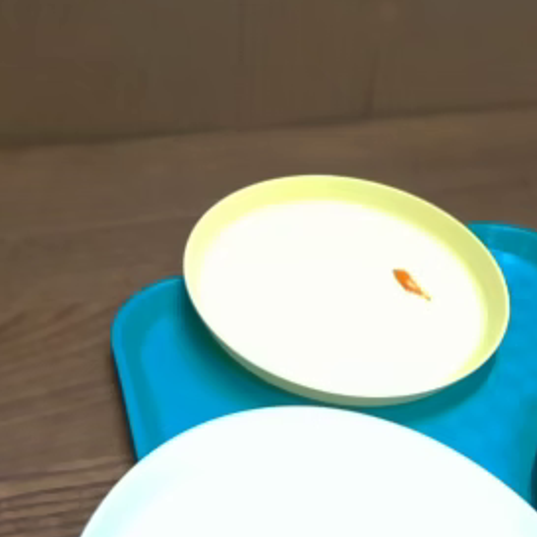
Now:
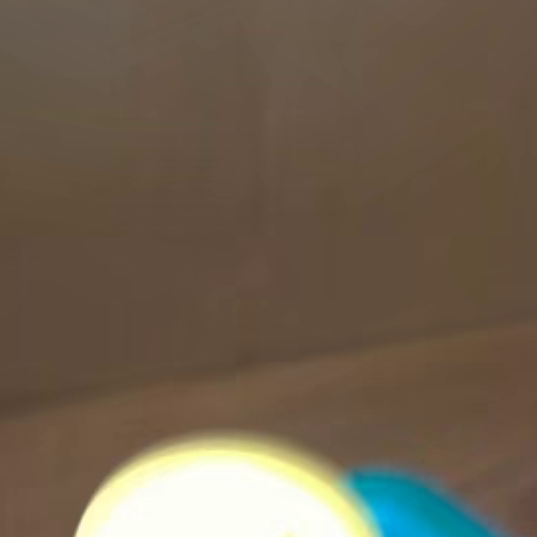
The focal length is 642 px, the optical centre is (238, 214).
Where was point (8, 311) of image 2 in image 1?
[115, 39]
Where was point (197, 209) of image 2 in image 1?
out of view
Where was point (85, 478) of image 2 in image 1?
[192, 208]
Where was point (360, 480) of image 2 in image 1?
[482, 234]
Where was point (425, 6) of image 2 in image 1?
out of view
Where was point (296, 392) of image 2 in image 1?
[412, 151]
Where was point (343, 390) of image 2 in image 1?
[465, 153]
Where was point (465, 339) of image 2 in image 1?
out of view
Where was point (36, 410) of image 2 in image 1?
[143, 145]
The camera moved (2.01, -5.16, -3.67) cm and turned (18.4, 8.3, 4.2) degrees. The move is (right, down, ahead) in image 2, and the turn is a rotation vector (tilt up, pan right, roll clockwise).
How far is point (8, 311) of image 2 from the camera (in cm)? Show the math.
Match in image 1: (115, 39)
Lens distortion: small
Corrected for the turn = (115, 39) rotated by (-18.4, -8.3, -4.2) degrees = (15, 260)
Disparity in y = 260 - 311 = -51 px
Pixels from centre = 260 - 214 = 46 px
Depth = (focal length * move down - pixels from centre * move ahead) / disparity = (642 * (-5.16) - 46 * (-3.67)) / (-51) = (-3312.72 - (-168.82)) / (-51) = -3143.9 / (-51) = 61.6 cm
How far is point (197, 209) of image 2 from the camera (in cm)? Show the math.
Match in image 1: out of view, so can't triangulate
Depth by eye ~ 65.7 cm
